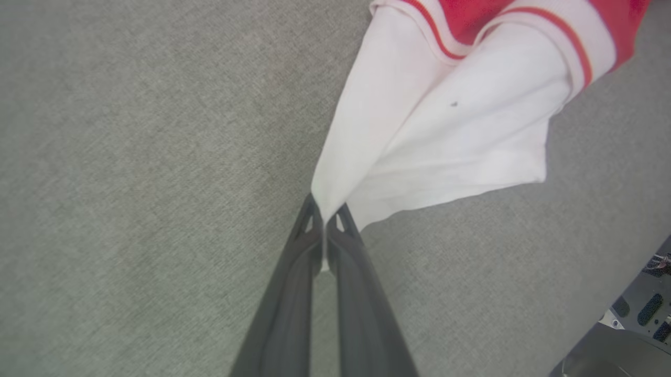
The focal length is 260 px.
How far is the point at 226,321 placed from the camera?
123 mm

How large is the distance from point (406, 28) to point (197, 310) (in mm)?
179

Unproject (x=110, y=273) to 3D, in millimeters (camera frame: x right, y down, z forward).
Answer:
(-110, 46, 122)

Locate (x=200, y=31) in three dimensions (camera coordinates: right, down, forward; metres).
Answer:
(-0.070, -0.079, 0.133)

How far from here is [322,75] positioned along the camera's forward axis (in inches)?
5.19

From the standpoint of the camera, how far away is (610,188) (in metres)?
0.15

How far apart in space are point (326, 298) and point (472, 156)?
0.10 meters

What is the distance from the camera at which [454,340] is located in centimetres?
13.5

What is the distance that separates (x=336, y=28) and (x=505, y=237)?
0.15 m

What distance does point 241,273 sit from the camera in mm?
125

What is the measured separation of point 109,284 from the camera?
0.12 metres

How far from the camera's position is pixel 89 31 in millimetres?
133

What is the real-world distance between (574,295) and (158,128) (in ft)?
0.83

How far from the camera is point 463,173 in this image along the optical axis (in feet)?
0.41

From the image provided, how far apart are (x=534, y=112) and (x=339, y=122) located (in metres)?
0.09

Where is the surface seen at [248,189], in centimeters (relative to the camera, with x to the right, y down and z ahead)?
(-4.2, 0.5, 12.7)

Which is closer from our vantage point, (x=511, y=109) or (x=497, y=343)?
(x=511, y=109)

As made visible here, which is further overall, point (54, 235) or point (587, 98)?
point (587, 98)

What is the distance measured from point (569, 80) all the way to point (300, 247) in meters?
0.14

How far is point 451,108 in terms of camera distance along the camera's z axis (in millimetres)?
105
